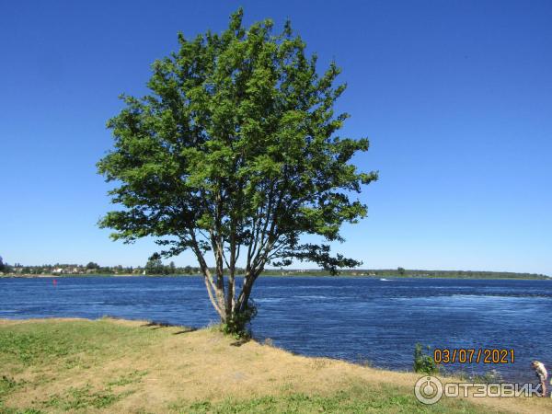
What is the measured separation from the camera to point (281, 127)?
1964 cm

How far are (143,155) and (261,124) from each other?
6395mm

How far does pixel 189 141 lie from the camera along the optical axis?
22.9 metres

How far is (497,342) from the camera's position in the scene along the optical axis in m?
37.0

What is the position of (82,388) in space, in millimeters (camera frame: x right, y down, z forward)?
(-6981, 6550, 15672)

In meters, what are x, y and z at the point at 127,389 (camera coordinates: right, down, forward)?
(-5.26, 6.47, 15.40)

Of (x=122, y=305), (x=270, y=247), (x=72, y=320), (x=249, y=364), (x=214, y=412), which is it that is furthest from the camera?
(x=122, y=305)

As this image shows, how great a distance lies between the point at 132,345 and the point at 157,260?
5.25 m

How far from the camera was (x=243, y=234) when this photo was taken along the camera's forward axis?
23.6 m

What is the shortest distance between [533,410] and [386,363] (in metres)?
15.3

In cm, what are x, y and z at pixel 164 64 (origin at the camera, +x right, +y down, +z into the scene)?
(-579, -736, 2252)

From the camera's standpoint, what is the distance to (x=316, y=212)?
18922 millimetres

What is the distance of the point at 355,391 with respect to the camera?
1403 centimetres

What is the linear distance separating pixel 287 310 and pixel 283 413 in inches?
2030

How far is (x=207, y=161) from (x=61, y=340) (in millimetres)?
13119

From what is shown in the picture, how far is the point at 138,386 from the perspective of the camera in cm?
1564

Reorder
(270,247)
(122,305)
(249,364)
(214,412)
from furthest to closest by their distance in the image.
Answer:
(122,305) → (270,247) → (249,364) → (214,412)

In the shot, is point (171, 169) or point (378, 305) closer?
point (171, 169)

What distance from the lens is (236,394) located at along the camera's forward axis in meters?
14.5

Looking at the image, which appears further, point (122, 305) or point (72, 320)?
point (122, 305)

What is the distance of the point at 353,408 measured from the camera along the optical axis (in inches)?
485

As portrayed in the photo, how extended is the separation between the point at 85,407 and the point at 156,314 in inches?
1603

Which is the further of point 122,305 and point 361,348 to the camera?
point 122,305
